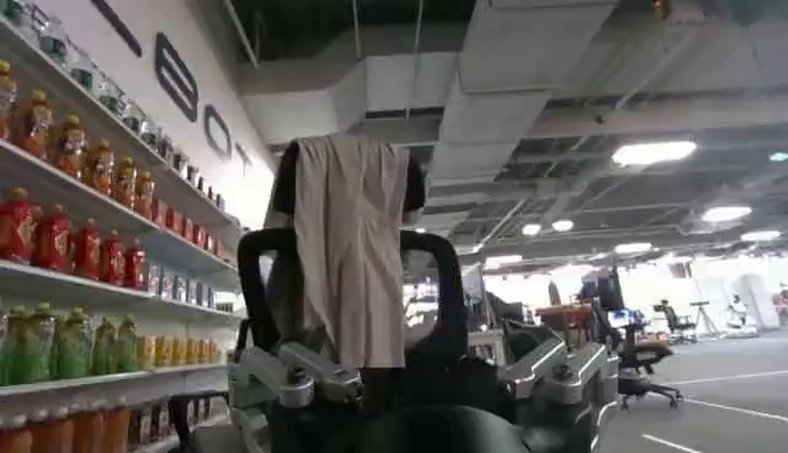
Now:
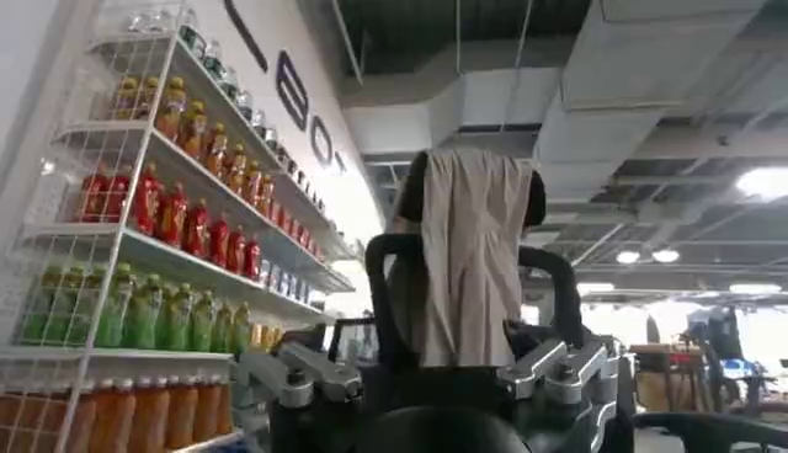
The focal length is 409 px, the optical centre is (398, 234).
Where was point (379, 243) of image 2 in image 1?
[251, 240]
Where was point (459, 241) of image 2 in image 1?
[336, 232]
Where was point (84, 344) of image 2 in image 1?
out of view
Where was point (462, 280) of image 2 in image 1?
[340, 270]
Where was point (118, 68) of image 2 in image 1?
out of view
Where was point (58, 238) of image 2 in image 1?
out of view
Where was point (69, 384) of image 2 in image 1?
out of view
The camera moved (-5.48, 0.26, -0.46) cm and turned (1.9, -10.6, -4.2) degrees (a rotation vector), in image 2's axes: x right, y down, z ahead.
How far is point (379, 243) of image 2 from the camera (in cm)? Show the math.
Same point in image 1: (251, 240)
Lens distortion: small
With the camera's turn undone = (251, 240) rotated by (-1.9, 10.6, 4.2) degrees = (331, 245)
Parallax in x = 331 - 379 = -48 px
Pixels from centre = 331 - 398 = -67 px
Depth = (focal length * move right - pixels from centre * move ahead) / parallax = (409 * (-5.48) - (-67) * (-0.46)) / (-48) = (-2241.32 - 30.82) / (-48) = -2272.14 / (-48) = 47.3 cm
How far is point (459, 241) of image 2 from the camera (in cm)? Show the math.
Same point in image 1: (336, 232)
Lens distortion: small
With the camera's turn undone = (336, 232) rotated by (-1.9, 10.6, 4.2) degrees = (412, 244)
Parallax in x = 412 - 459 = -47 px
Pixels from centre = 412 - 398 = 14 px
Depth = (focal length * move right - pixels from centre * move ahead) / parallax = (409 * (-5.48) - 14 * (-0.46)) / (-47) = (-2241.32 - (-6.44)) / (-47) = -2234.88 / (-47) = 47.6 cm
